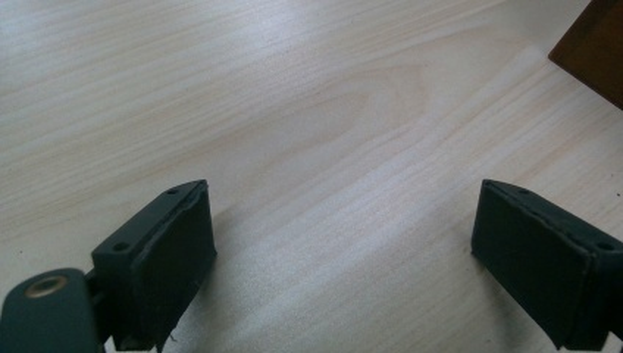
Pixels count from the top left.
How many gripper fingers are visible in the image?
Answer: There are two gripper fingers visible.
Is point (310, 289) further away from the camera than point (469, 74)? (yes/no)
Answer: No
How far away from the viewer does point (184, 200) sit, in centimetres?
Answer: 7.6
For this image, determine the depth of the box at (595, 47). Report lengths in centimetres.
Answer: 12.6
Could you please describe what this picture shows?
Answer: The picture shows a pale wood-grain surface with two dark gripper fingers at the lower left and right, and part of a dark brown object in the upper right corner.
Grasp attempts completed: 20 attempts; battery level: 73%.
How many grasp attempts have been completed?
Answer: 20 attempts
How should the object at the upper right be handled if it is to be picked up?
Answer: The gripper should first be moved so that the whole object is in view, and then closed gently on its opposite sides.
